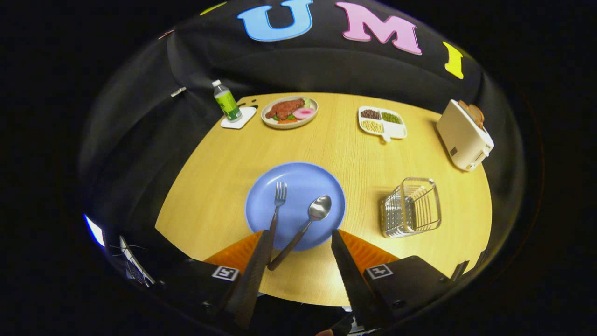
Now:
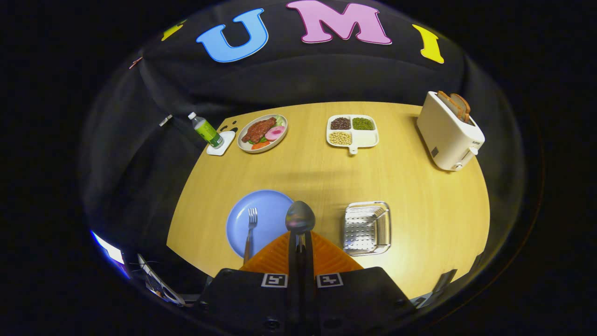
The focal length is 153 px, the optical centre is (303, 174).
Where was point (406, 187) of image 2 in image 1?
[432, 178]
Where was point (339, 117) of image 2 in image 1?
[369, 109]
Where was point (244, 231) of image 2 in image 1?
[268, 208]
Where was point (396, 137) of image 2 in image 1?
[419, 134]
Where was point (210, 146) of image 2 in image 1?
[225, 119]
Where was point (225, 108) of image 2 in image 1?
[244, 87]
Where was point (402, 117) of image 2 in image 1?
[422, 119]
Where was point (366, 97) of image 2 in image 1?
[390, 97]
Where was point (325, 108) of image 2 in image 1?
[352, 99]
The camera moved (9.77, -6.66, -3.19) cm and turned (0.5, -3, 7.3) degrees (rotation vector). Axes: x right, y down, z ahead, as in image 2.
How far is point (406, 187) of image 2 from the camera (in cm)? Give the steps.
In image 1: (432, 178)
Lens distortion: too large to triangulate
Depth by eye ≈ 30.5 cm
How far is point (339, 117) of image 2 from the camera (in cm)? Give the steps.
In image 1: (369, 109)
Lens distortion: too large to triangulate
Depth by eye ≈ 49.4 cm
